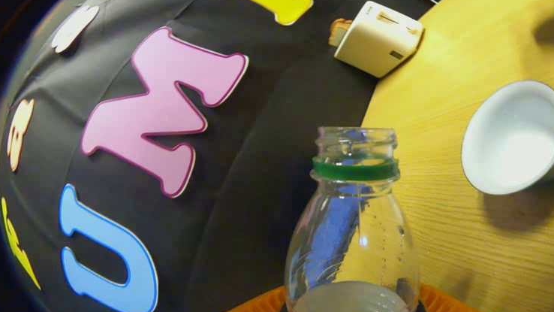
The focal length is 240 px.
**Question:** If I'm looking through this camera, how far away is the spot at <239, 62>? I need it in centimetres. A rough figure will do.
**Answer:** 49 centimetres

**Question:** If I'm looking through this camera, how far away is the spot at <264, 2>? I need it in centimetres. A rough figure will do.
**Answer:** 51 centimetres

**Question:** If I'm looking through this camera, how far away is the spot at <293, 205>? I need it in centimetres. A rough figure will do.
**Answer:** 49 centimetres

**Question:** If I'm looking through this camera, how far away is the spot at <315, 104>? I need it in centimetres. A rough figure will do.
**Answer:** 53 centimetres

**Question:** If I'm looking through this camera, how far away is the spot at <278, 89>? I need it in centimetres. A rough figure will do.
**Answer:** 51 centimetres

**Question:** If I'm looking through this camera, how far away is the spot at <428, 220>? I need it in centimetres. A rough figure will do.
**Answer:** 20 centimetres

